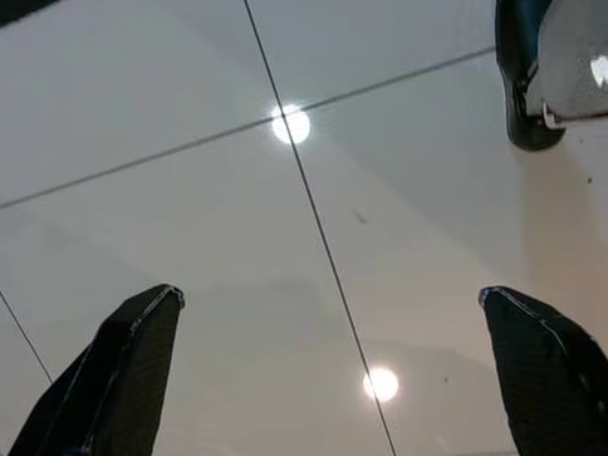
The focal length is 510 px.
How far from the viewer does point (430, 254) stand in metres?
0.661

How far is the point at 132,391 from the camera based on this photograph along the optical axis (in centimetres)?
8.0

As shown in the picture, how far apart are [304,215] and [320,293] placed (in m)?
0.116

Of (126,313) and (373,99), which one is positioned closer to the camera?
(126,313)

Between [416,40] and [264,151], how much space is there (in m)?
0.224

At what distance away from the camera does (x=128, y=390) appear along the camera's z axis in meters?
0.078

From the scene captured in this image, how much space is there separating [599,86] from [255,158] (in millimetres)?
464

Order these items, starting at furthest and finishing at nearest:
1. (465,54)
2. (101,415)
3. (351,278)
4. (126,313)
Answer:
1. (351,278)
2. (465,54)
3. (126,313)
4. (101,415)

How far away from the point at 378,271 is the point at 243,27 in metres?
0.353

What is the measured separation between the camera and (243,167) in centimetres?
67.2

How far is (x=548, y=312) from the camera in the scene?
0.093 m

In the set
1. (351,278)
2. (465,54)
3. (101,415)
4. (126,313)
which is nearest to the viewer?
(101,415)

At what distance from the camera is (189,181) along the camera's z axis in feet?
2.275

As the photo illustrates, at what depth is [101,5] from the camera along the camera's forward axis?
62.5 cm

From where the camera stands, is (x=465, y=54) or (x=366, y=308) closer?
(x=465, y=54)

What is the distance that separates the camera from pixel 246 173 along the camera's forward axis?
0.674m

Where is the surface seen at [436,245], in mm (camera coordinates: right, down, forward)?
(169, 23, 654)

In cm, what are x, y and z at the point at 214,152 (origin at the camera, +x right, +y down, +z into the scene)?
(-11.8, -9.9, 67.1)

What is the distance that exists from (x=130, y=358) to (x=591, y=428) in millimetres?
70

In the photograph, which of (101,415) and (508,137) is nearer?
(101,415)

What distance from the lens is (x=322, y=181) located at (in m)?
0.655

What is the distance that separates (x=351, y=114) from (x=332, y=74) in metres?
0.052

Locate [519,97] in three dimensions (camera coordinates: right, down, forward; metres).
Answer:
(0.226, -0.137, 0.539)
